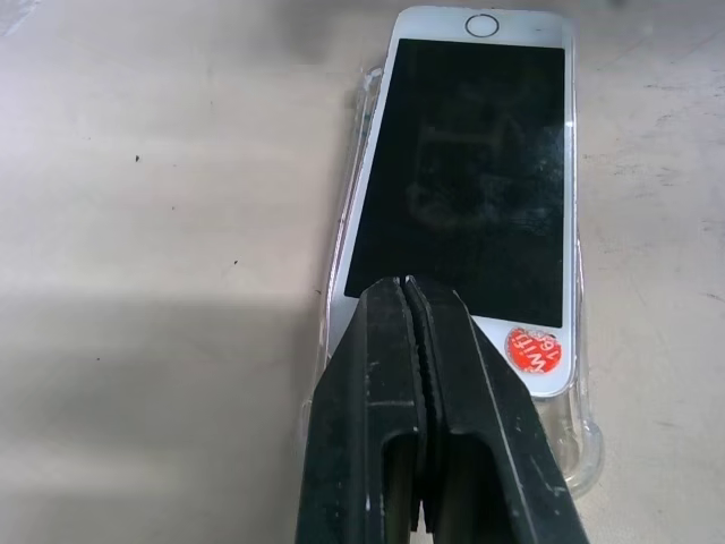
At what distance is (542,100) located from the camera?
0.124 meters

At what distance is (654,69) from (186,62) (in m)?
0.157

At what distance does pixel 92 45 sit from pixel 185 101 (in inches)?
2.07

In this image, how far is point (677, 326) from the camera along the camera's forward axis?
104 millimetres

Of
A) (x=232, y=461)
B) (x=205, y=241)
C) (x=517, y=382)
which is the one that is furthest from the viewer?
(x=205, y=241)

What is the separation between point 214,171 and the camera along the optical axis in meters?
0.131

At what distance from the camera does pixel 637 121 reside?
0.135 meters

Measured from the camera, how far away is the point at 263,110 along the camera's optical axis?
14.1 centimetres

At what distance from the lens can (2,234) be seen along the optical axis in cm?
12.4

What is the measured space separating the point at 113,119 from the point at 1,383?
0.085 meters

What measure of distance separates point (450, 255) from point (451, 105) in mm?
47

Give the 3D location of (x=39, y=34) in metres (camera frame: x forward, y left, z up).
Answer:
(0.166, 0.122, 0.090)

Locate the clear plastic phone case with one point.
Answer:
[577,455]

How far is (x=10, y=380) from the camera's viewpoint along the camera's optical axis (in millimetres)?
103

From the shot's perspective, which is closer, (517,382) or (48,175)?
(517,382)

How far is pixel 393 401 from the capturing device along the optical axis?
0.060 metres

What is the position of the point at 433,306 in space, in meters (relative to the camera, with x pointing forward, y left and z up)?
(0.083, -0.013, -0.006)
